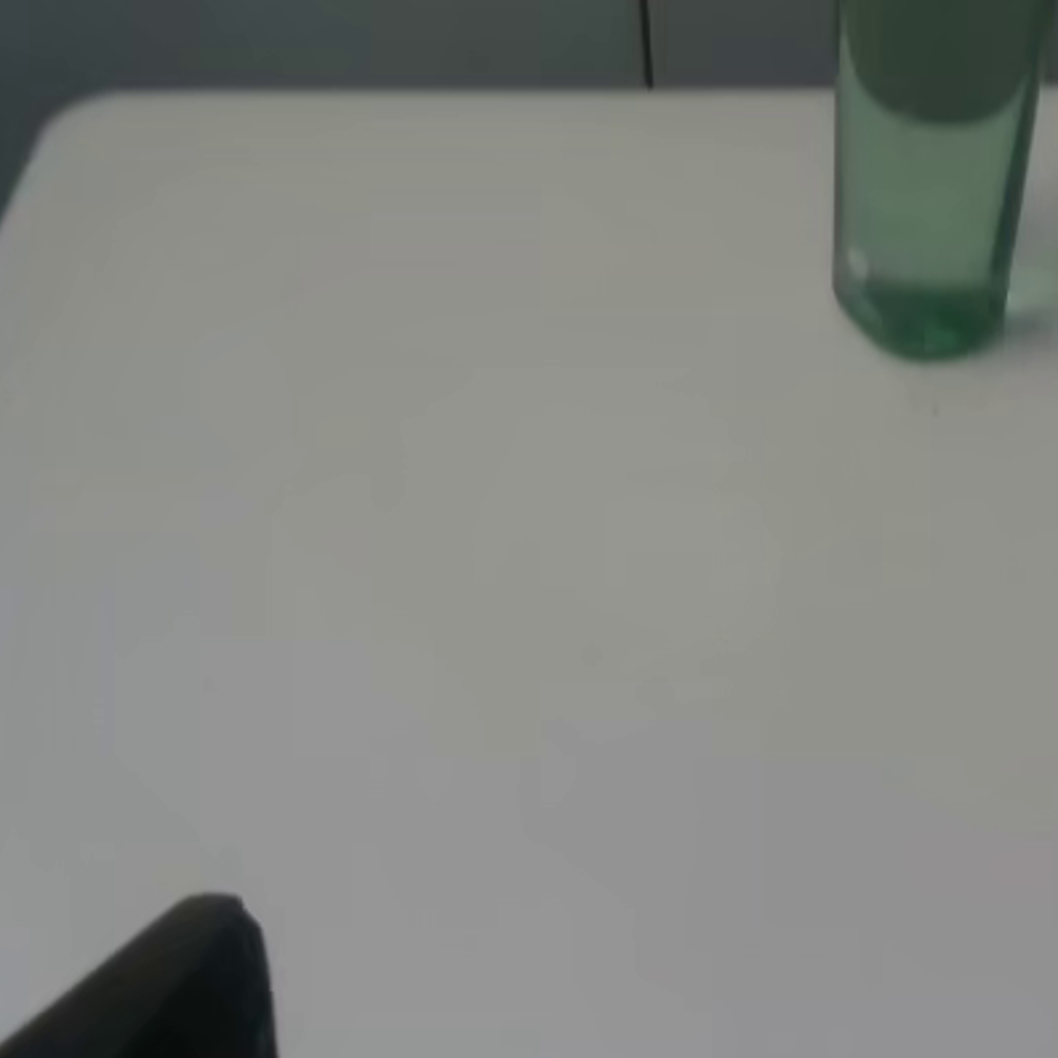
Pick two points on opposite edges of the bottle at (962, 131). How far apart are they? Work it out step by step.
Actual span ~ 6.1 cm
Edge pixels: (839, 130), (1030, 132)
Span in the image = sqrt((1030 - 839)**2 + (132 - 130)**2) = 191 px
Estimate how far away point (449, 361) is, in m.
0.585
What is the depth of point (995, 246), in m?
0.553
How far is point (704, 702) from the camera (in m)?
0.485
